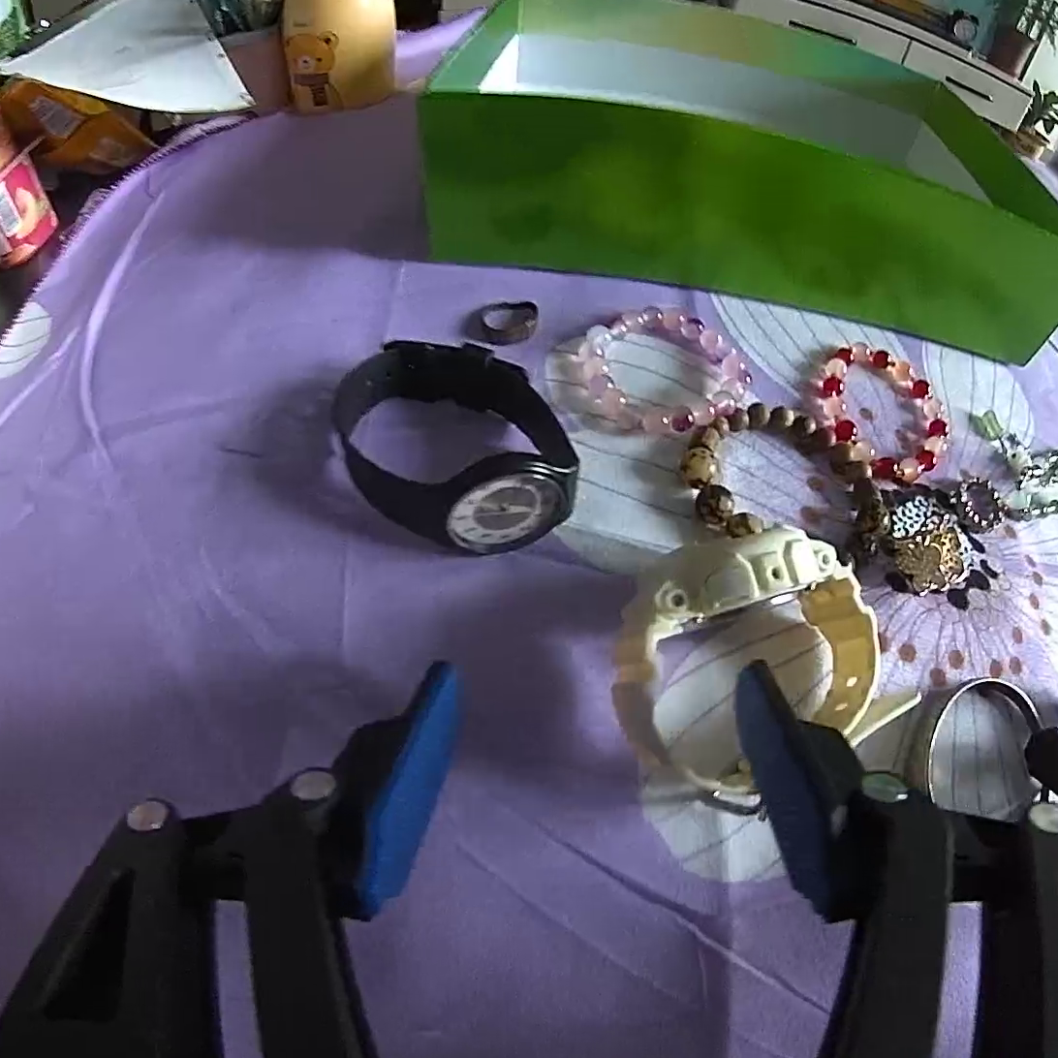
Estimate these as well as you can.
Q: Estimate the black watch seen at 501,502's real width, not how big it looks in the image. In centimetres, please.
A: Around 5.4cm.
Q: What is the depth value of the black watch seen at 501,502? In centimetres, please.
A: Around 14.2cm.
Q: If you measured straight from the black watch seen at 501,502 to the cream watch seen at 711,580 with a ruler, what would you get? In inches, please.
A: Around 2.1in.
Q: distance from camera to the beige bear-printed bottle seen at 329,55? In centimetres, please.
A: Around 24.2cm.
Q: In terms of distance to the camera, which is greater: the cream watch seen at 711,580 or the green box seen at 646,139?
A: The green box.
